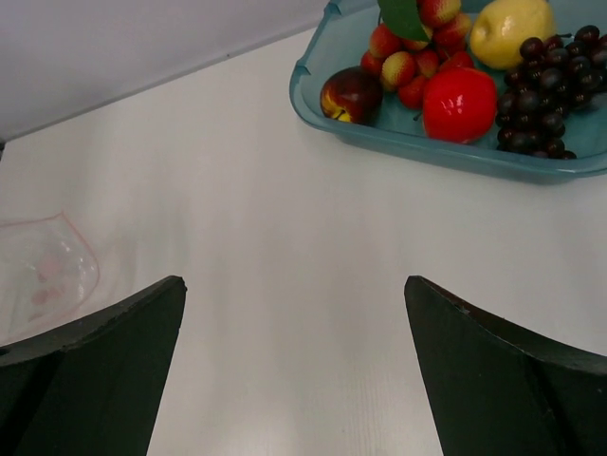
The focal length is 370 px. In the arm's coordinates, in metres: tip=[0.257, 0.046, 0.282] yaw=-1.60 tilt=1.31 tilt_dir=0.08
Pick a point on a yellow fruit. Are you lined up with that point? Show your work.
Yellow fruit: at (506, 23)
Spot straight below the gripper: (395, 351)
Offset right in the picture ≈ 0.158 m
Offset up in the picture ≈ 0.309 m
Picture right, in the arm's axes = (cos(yaw), sin(yaw)) = (cos(-1.60), sin(-1.60)) = (-0.029, -1.000)
Picture up, in the arm's axes = (-sin(yaw), cos(yaw)) = (1.000, -0.029)
Move = offset right × picture right + offset up × picture up = 0.158 × (-0.029, -1.000) + 0.309 × (1.000, -0.029) = (0.304, -0.167) m
Target = tip + move = (0.257, 0.046) + (0.304, -0.167) = (0.561, -0.121) m
Length of the move = √(0.304² + (-0.167)²) = 0.347 m
Lined up (within 0.02 m)? 0.347 ≥ 0.02, so no
